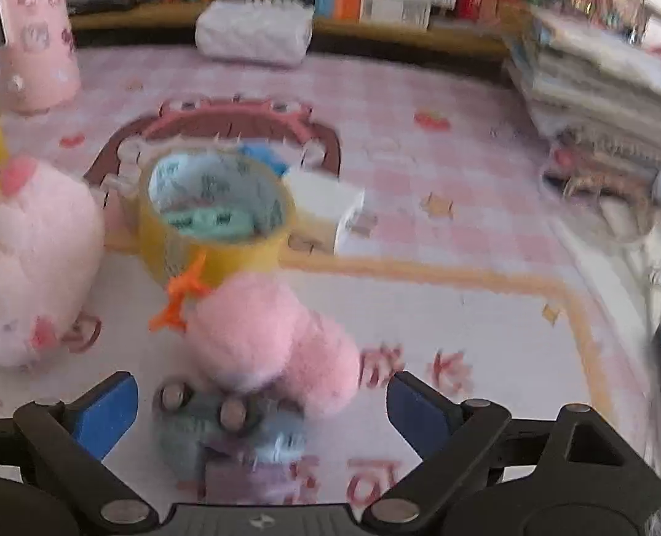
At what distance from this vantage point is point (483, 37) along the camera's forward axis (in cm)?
52.8

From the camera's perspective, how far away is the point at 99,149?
33.9 cm

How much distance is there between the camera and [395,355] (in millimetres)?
235

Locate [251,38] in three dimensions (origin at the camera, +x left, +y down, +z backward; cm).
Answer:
(7.7, -24.8, -44.5)

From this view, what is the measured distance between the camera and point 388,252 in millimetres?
288

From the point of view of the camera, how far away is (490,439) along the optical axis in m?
0.079

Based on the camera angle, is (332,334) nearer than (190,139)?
Yes

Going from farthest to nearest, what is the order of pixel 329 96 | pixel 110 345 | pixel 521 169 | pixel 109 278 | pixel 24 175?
pixel 329 96 > pixel 521 169 > pixel 109 278 > pixel 110 345 > pixel 24 175

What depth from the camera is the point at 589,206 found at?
346mm

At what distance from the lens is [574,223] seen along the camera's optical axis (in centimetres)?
33.3

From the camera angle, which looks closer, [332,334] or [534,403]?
[332,334]

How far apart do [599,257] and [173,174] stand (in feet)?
1.017

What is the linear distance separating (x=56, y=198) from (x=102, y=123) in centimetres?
22.0

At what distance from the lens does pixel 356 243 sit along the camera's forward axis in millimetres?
291

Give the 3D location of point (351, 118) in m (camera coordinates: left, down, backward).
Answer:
(-0.022, -0.137, -0.407)

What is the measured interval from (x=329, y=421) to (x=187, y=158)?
0.168 metres

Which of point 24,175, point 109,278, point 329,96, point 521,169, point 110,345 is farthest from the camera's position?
point 329,96

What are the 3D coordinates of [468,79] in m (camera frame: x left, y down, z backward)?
(-0.179, -0.231, -0.521)

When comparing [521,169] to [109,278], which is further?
[521,169]

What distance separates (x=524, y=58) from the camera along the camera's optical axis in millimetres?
396

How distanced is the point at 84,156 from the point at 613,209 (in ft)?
1.493

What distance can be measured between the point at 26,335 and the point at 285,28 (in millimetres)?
404

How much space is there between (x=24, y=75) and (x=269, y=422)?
415mm
